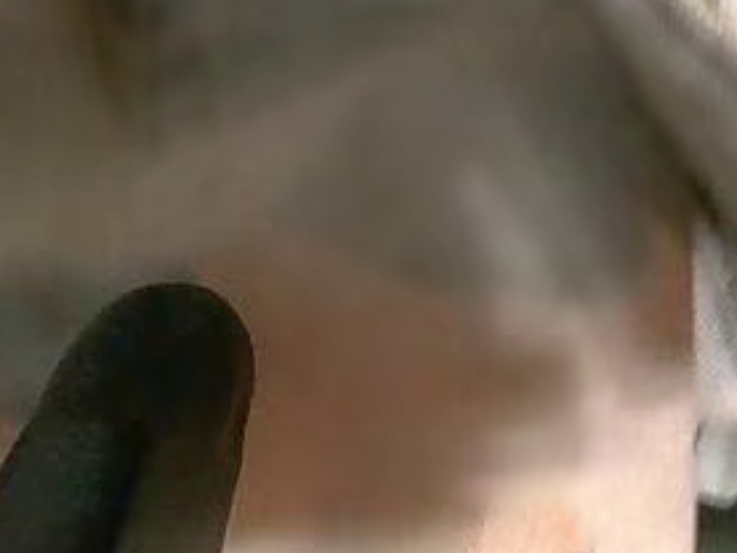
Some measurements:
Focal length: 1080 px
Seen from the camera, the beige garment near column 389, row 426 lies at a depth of 12cm.
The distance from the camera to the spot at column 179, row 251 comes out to 12cm.
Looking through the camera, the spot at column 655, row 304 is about 12cm away.
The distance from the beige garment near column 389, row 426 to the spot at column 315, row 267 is 2cm.
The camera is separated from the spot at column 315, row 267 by 12cm.
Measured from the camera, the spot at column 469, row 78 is 11cm away.
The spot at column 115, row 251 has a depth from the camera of 12cm.
